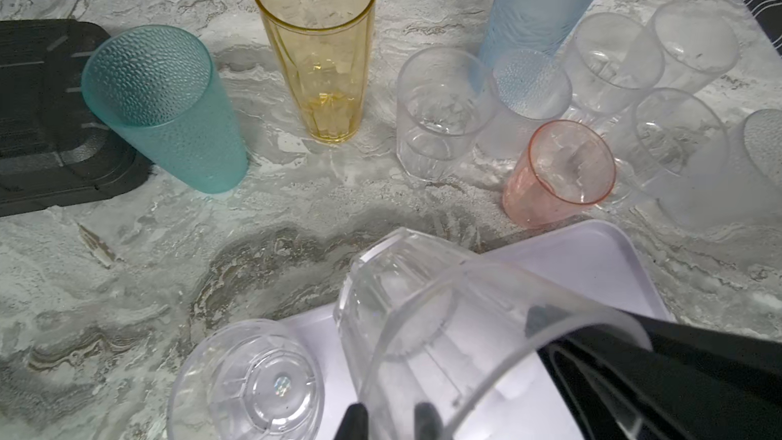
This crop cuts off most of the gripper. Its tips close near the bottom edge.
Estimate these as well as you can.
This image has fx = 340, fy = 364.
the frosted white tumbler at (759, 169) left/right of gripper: Right.
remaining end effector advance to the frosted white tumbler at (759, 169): 21.3 centimetres.
